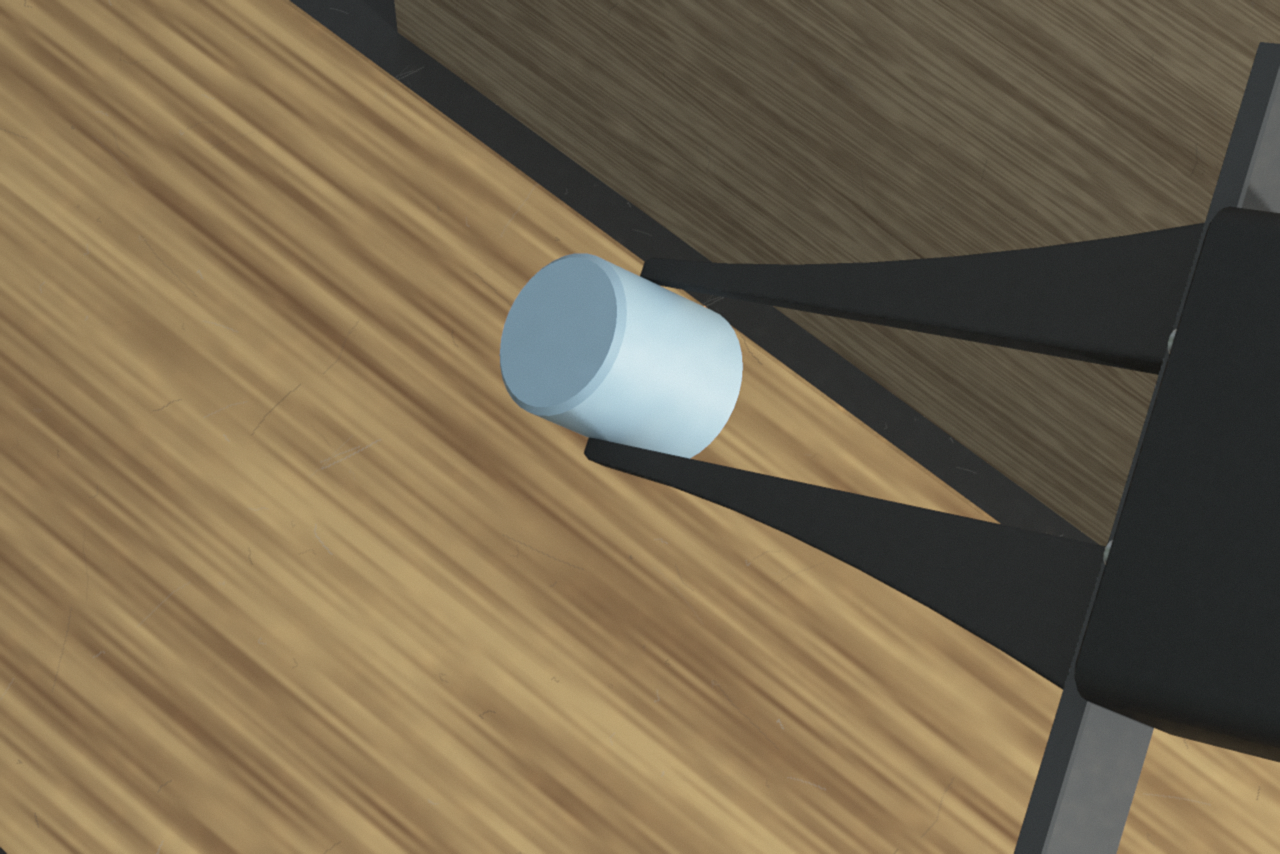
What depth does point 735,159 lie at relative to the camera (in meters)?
1.618

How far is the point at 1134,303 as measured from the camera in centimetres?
61.4

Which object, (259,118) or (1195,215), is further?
(1195,215)

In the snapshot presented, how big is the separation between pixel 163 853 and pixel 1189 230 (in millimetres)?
348

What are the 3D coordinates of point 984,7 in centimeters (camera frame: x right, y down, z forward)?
(12.3, -15.0, 139.5)

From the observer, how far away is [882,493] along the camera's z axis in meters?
0.913

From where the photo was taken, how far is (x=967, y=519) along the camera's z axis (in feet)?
2.050

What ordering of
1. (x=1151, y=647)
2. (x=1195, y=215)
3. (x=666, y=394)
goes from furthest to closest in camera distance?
(x=1195, y=215)
(x=666, y=394)
(x=1151, y=647)

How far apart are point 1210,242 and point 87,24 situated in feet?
1.490

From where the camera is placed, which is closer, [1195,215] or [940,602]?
[940,602]

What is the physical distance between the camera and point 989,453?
164.6 centimetres

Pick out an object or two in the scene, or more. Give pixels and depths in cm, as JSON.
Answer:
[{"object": "cylinder", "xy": [620, 357], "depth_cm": 67.3}]

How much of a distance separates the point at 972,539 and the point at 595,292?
0.093 m

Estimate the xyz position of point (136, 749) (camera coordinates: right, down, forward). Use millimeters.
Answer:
(-114, 73, 883)

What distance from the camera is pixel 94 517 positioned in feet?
2.992

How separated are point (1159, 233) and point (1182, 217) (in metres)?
0.797

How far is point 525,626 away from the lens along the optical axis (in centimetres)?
89.7

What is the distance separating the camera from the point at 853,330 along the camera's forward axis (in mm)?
1654
